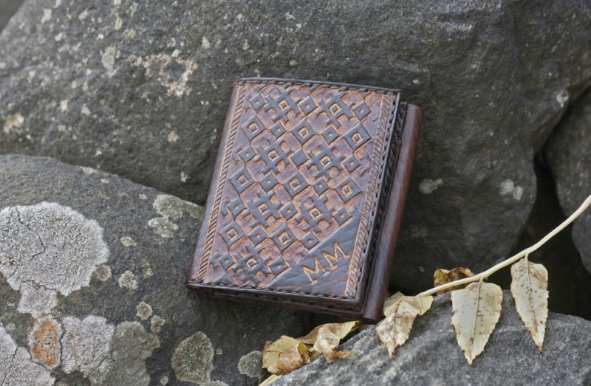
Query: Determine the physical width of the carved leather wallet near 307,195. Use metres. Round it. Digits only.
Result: 0.09
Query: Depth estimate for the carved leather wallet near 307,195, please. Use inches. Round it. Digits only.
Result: 12
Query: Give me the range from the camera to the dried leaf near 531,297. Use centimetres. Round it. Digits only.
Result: 29
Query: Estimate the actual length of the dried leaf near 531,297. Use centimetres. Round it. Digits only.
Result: 4
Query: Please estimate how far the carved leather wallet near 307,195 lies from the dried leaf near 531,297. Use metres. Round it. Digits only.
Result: 0.11
